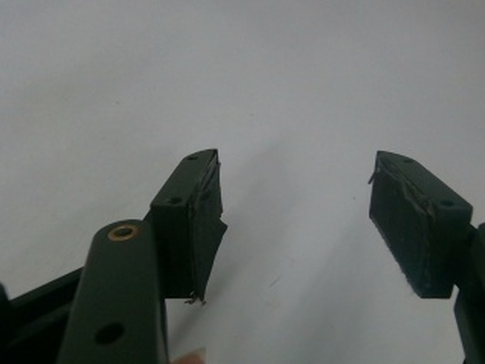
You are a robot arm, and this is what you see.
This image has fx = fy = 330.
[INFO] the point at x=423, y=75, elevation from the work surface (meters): 0.000
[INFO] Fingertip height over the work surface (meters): 0.044
